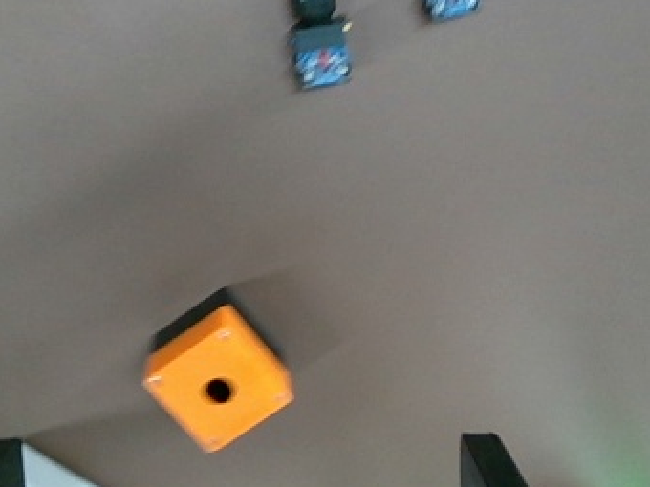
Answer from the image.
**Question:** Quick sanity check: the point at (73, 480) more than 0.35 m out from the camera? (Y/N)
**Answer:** Y

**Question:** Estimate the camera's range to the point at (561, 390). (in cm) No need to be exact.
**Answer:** 64 cm

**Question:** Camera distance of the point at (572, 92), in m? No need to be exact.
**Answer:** 0.54 m

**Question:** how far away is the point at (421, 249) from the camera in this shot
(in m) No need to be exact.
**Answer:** 0.57 m

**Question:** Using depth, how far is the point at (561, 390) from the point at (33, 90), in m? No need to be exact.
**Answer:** 0.48 m

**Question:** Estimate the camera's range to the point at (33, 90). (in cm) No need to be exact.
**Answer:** 49 cm

